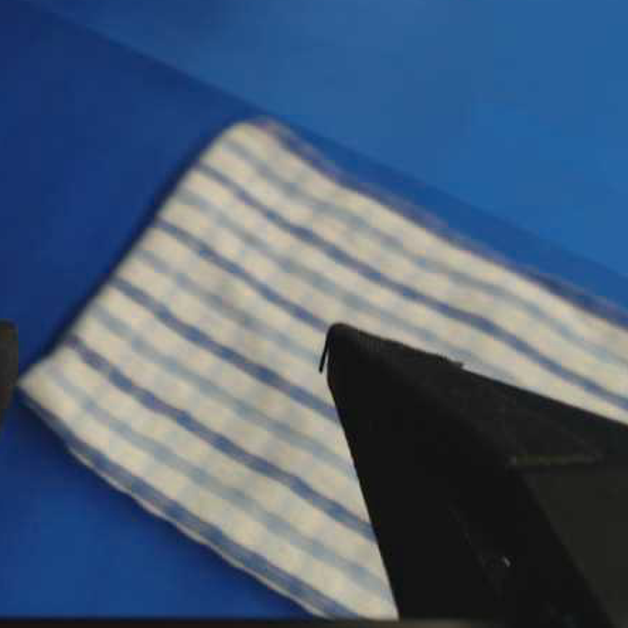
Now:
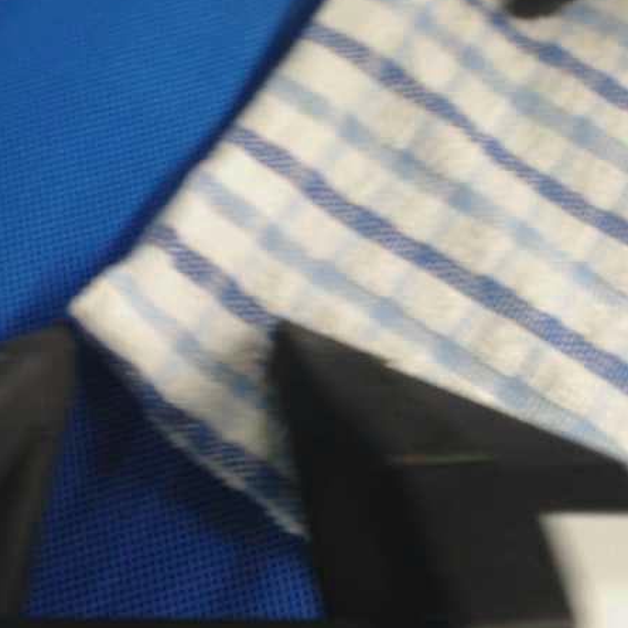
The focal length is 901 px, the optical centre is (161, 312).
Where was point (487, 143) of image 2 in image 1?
[262, 289]
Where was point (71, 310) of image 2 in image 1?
[17, 383]
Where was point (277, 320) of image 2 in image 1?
[144, 392]
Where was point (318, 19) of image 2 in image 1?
[159, 217]
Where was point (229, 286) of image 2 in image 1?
[115, 372]
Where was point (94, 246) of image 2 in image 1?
[30, 350]
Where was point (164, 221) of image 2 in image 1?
[73, 332]
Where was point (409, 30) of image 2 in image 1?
[213, 224]
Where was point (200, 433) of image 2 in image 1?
[98, 457]
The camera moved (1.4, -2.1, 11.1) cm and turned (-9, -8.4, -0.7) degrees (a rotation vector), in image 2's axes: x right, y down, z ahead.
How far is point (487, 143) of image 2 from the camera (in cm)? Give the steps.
Match in image 1: (262, 289)
Lens distortion: small
With the camera's turn undone = (262, 289) rotated by (9, 8.4, 0.7) degrees = (403, 145)
Disparity in x = 403 − 487 = -84 px
Pixels from centre = 403 − 161 = 242 px
Depth = (focal length × move right − pixels from centre × move ahead) ÷ disparity = (901 × 1.4 − 242 × 11.1) ÷ (-84) = (1261.4 − 2686.2) ÷ (-84) = -1424.8 ÷ (-84) = 17.0 cm
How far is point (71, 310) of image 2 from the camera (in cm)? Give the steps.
Match in image 1: (17, 383)
Lens distortion: small
With the camera's turn undone = (17, 383) rotated by (9, 8.4, 0.7) degrees = (151, 240)
Disparity in x = 151 − 71 = 80 px
Pixels from centre = 151 − 161 = -10 px
Depth = (focal length × move right − pixels from centre × move ahead) ÷ disparity = (901 × 1.4 − (-10) × 11.1) ÷ 80 = (1261.4 − (-111)) ÷ 80 = 1372.4 ÷ 80 = 17.2 cm
